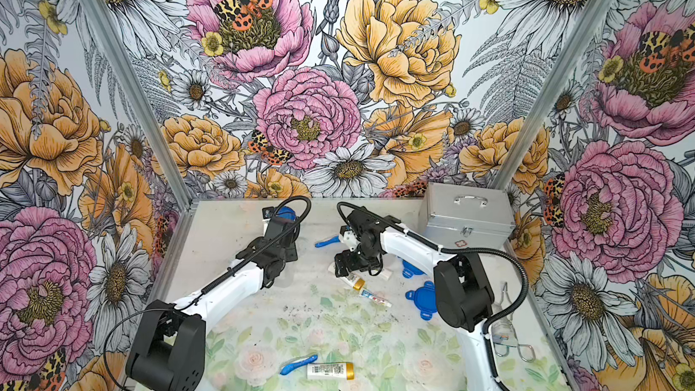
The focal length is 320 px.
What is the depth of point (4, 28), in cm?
56.6
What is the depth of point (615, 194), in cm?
74.6
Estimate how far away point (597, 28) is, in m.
0.79
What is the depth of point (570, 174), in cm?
88.4
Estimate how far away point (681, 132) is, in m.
0.61
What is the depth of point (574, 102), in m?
0.87
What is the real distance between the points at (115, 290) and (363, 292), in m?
0.69
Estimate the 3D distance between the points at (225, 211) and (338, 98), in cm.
58.6
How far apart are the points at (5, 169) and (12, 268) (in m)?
0.17
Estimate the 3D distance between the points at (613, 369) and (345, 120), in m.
0.95
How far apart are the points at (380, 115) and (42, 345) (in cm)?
101.4
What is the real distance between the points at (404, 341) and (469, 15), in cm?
86.7
